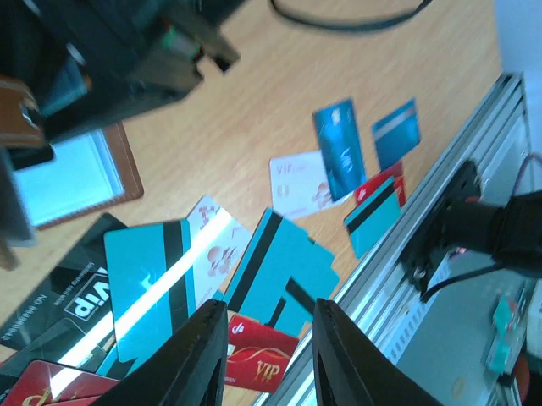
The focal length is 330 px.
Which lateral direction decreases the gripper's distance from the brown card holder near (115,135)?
left
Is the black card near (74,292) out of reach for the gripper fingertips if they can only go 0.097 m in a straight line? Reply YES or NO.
YES
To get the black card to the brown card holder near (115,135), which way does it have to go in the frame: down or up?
up
